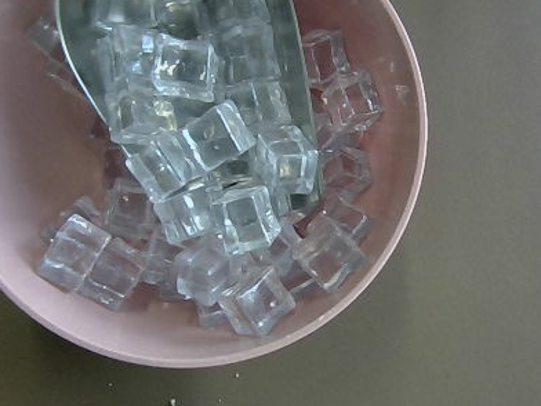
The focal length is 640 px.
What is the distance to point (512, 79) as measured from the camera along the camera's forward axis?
367 millimetres

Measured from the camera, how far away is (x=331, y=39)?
0.318m

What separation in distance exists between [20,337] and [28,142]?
0.112 meters

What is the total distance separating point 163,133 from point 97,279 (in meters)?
0.075

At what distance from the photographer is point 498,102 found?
36.6 centimetres

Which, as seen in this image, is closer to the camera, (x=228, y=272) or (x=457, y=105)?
(x=228, y=272)

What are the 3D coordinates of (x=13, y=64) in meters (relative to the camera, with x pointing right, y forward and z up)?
(-0.116, 0.306, 0.063)

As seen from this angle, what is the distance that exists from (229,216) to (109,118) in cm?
6.7

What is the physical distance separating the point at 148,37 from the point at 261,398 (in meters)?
0.198

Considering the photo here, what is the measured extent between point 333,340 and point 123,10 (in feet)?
0.656

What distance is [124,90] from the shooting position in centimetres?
28.4

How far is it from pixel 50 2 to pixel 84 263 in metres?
0.120

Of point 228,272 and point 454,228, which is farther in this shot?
point 454,228

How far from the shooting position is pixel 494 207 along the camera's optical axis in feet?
1.181

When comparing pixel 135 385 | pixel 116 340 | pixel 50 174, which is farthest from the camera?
pixel 135 385

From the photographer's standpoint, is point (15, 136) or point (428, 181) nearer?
point (15, 136)

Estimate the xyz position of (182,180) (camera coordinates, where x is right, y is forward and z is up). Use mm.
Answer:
(-37, 280, 10)

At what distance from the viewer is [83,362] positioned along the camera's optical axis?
1.180 feet

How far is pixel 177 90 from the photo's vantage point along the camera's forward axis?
281 mm

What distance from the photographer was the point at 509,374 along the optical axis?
35.0 centimetres

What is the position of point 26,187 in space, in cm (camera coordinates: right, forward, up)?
(-11.4, 31.5, 0.7)

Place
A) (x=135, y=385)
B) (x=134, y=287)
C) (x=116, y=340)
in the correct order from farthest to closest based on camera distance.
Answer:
(x=135, y=385)
(x=134, y=287)
(x=116, y=340)

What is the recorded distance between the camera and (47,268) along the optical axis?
0.293 m
